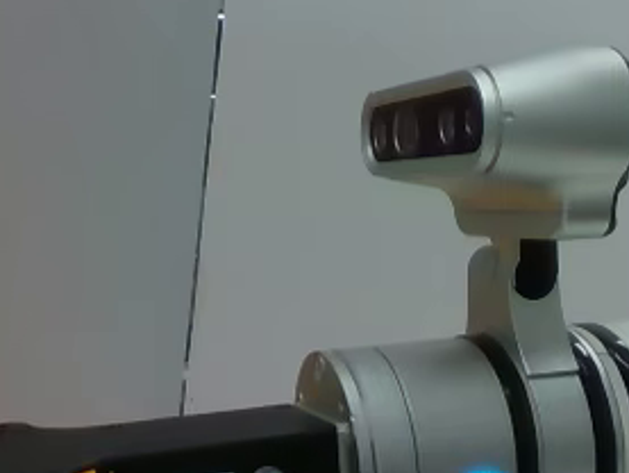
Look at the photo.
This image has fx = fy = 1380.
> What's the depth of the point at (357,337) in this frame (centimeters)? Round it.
86 cm from the camera.
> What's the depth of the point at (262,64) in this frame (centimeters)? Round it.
89 cm from the camera.
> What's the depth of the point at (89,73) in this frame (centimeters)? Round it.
77 cm from the camera.
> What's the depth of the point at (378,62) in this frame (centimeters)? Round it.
86 cm from the camera.
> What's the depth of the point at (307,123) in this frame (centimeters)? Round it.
88 cm from the camera.
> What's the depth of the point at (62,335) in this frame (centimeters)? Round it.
76 cm from the camera.
